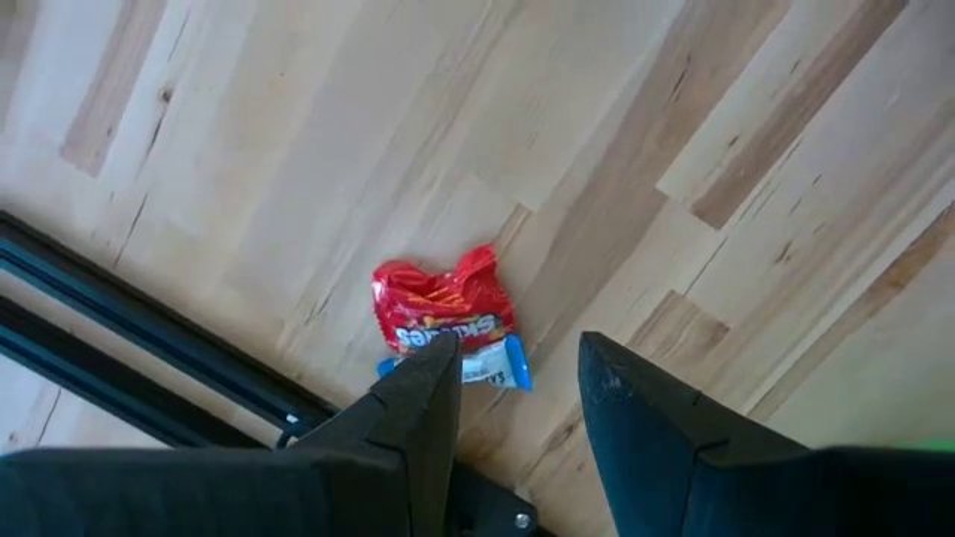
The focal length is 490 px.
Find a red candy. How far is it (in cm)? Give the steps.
Position in the image: (455, 300)
Opposite edges: (377, 316), (506, 294)
Span in pixels = sqrt((506 - 377)^2 + (316 - 294)^2) = 131 px
Physical span: about 7.6 cm
Depth = focal length * physical span / span in pixels = 490 * 7.6 / 131 = 28.4 cm
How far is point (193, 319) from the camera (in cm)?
30.2
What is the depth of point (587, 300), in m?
0.281
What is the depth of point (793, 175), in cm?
25.3
